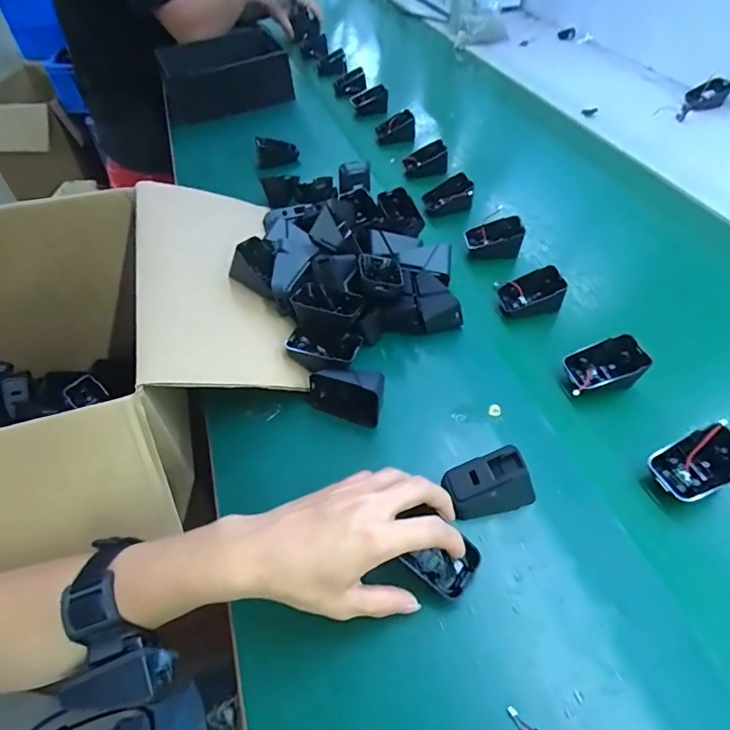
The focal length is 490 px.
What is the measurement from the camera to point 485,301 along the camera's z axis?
0.560m

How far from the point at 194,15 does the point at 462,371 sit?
0.969 metres

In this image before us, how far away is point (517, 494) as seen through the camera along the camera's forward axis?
379 mm

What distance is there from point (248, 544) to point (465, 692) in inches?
6.64

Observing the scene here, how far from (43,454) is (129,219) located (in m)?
0.333

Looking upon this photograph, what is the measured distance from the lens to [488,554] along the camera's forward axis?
36.4cm

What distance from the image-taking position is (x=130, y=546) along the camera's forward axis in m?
0.330

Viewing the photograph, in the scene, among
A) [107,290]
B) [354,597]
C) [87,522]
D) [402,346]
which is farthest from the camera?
[107,290]

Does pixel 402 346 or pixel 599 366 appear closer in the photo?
pixel 599 366

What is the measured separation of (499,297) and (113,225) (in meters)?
0.478

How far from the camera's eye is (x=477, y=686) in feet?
1.022

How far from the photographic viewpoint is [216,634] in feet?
1.588

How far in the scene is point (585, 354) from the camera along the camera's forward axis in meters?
0.470

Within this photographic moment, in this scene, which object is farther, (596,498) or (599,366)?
(599,366)

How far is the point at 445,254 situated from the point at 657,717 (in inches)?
17.26

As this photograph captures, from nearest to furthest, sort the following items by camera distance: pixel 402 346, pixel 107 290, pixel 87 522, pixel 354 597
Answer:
pixel 354 597 → pixel 87 522 → pixel 402 346 → pixel 107 290

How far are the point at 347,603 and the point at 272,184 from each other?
575mm

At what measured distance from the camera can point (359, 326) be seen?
48.3cm

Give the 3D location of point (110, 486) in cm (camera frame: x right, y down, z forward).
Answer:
(-21.2, 10.1, 40.3)

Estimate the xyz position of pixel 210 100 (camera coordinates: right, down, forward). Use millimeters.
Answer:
(-317, -543, 995)

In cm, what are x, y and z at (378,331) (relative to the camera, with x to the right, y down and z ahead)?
(1.5, -3.6, 51.3)

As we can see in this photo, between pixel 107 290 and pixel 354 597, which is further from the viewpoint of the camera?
pixel 107 290

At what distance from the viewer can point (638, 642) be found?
32.3cm
